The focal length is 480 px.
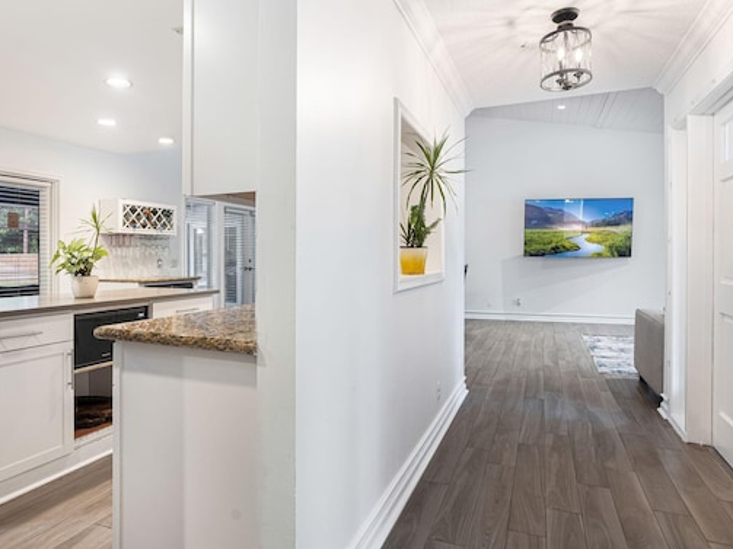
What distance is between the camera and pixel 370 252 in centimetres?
189

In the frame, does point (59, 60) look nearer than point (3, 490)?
No

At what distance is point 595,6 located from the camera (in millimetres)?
2461

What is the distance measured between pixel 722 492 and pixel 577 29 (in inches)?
96.4

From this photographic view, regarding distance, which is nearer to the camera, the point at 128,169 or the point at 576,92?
the point at 576,92

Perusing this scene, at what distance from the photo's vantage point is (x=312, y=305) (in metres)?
1.41

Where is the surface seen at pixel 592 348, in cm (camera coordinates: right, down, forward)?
(276, 90, 593)

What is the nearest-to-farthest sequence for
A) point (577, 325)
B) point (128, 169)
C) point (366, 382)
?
1. point (366, 382)
2. point (128, 169)
3. point (577, 325)

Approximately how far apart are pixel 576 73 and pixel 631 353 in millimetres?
4183

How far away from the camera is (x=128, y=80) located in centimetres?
332

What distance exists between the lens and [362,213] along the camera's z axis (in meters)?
1.81

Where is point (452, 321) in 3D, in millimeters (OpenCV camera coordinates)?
(636, 343, 3577)

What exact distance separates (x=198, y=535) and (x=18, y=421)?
4.65 feet

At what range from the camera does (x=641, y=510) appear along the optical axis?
2.25m

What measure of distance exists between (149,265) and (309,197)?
526 centimetres

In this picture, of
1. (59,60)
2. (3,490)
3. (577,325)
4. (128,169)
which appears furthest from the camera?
(577,325)

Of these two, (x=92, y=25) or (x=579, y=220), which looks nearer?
(x=92, y=25)

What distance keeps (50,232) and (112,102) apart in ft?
6.77

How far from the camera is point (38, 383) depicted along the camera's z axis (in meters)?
2.44

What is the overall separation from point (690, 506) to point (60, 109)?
508 centimetres

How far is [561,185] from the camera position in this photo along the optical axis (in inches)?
322

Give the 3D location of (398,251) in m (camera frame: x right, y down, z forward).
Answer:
(0.15, -0.11, 2.22)

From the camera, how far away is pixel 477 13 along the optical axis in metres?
2.49
